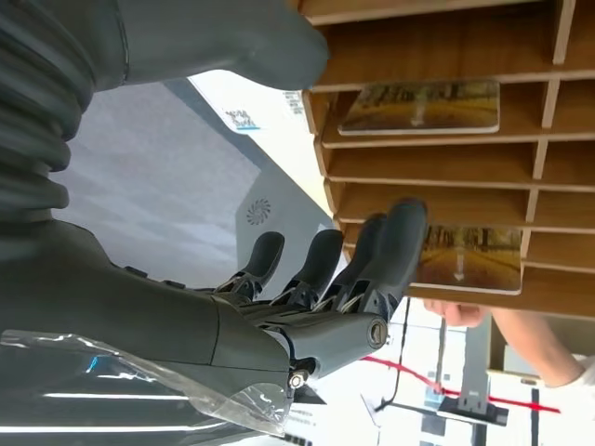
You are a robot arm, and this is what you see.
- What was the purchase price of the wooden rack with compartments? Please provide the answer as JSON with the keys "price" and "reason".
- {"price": null, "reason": "The price cannot be determined from the photo."}
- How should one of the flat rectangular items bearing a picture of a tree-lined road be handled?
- Grip gently by the edges.
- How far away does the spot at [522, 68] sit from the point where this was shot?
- 13.1 centimetres
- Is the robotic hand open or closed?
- Open, with fingers extended.
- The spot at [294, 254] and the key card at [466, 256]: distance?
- 107.8 centimetres
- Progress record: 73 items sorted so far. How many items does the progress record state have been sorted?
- The progress record states that 73 items have been sorted.
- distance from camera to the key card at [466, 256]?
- 17.8 centimetres
